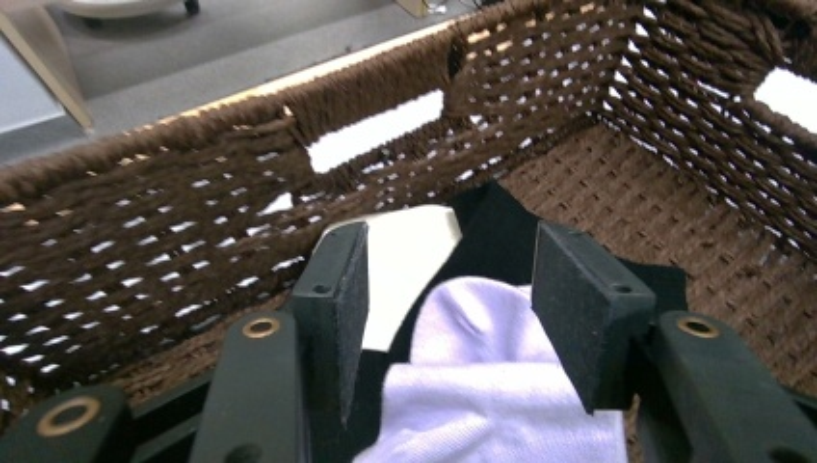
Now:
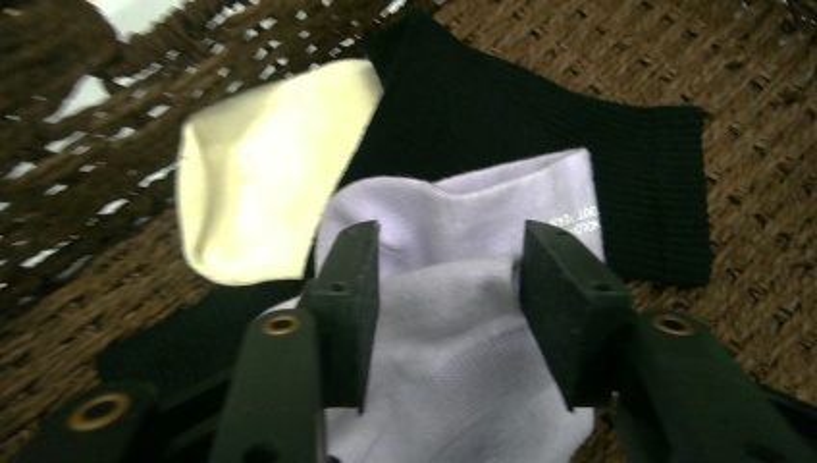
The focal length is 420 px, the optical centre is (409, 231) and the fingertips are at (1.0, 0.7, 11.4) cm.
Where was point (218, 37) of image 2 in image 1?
[364, 180]
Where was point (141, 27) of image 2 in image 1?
[326, 169]
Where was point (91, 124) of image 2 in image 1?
[277, 220]
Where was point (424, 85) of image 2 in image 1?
[494, 225]
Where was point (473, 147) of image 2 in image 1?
[525, 270]
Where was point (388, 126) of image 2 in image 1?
[467, 249]
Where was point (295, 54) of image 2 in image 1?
[399, 197]
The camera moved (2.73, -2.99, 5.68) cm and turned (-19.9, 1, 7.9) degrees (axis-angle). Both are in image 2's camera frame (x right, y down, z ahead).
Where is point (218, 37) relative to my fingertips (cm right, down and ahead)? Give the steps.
In image 1: (364, 180)
Lens distortion: small
With the camera's turn undone = (364, 180) rotated by (19.9, -1, -7.9) degrees = (333, 27)
Disparity in x = 333 - 218 = 115 px
Pixels from centre = 333 - 409 = -76 px
Depth = (focal length * move right - pixels from centre * move ahead) / disparity = (420 * 2.73 - (-76) * 5.68) / 115 = (1146.6 - (-431.68)) / 115 = 1578.28 / 115 = 13.7 cm
Right of the camera = (x - centre x) * depth / focal length = (218 - 409) * 13.7 / 420 = -6.2 cm
Down from the camera = (y - centre y) * depth / focal length = (37 - 231) * 13.7 / 420 = -6.3 cm
Offset = (right, down, depth) - fingertips = (-6.2, -6.3, 13.7) - (1.0, 0.7, 11.4) = (-7.2, -7.0, 2.3) cm
Would closing now pinch that exact spot? no
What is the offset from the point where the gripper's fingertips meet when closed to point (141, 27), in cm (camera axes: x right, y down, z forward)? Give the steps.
In image 1: (326, 169)
Lens distortion: small
With the camera's turn undone = (326, 169) rotated by (19.9, -1, -7.9) degrees = (288, 20)
Disparity in x = 288 - 141 = 147 px
Pixels from centre = 288 - 409 = -121 px
Depth = (focal length * move right - pixels from centre * move ahead) / disparity = (420 * 2.73 - (-121) * 5.68) / 147 = (1146.6 - (-687.28)) / 147 = 1833.88 / 147 = 12.5 cm
Right of the camera = (x - centre x) * depth / focal length = (141 - 409) * 12.5 / 420 = -8.0 cm
Down from the camera = (y - centre y) * depth / focal length = (27 - 231) * 12.5 / 420 = -6.1 cm
Offset = (right, down, depth) - fingertips = (-8.0, -6.1, 12.5) - (1.0, 0.7, 11.4) = (-9.0, -6.8, 1.1) cm
Would closing now pinch that exact spot? no
